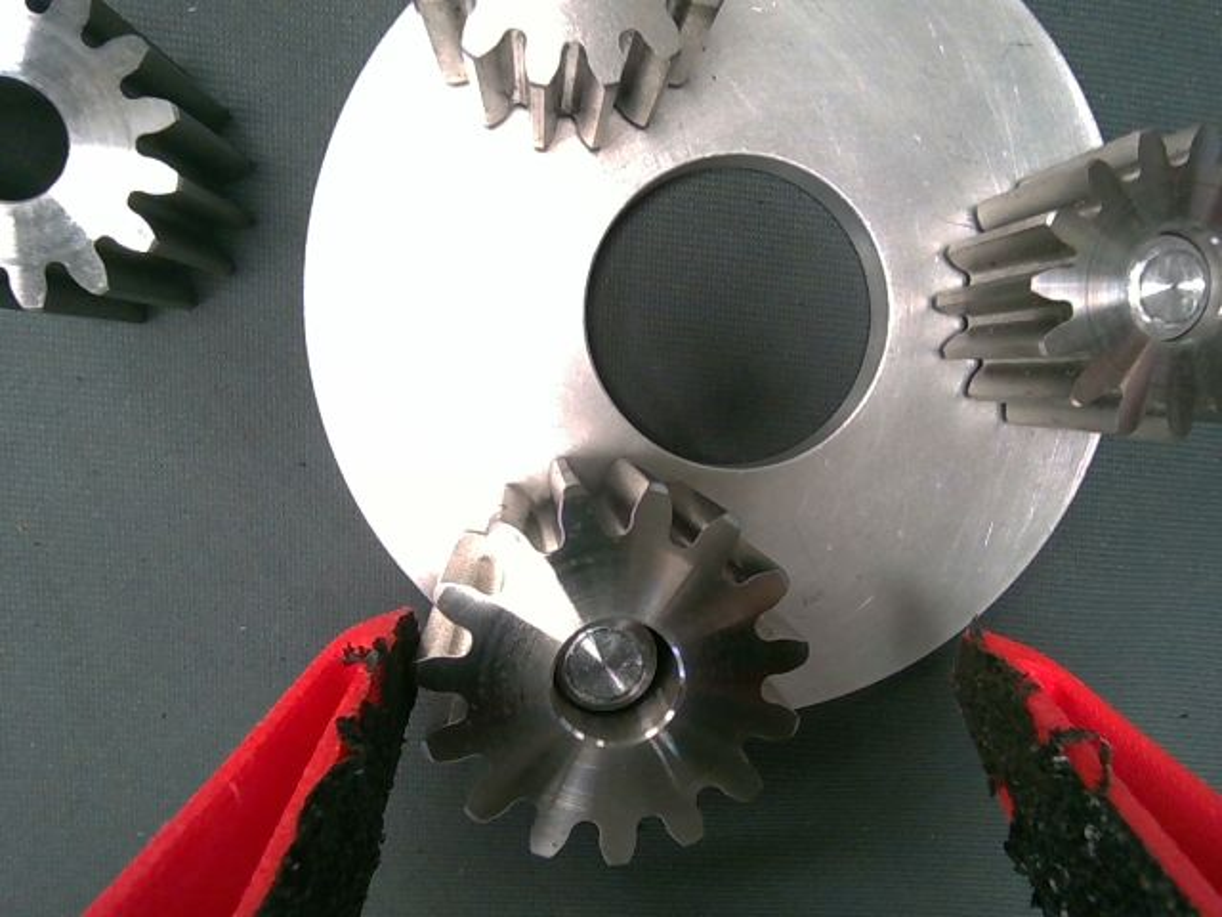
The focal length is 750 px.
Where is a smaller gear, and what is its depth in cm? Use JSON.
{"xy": [86, 163], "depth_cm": 9.3}
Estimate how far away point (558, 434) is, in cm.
12.2
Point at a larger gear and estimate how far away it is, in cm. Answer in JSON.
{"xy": [611, 684], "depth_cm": 9.4}
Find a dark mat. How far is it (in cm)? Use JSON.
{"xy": [172, 574], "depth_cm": 12.7}
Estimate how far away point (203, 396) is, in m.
0.122
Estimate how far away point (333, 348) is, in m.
0.117
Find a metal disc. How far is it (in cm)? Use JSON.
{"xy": [440, 383], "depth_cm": 11.9}
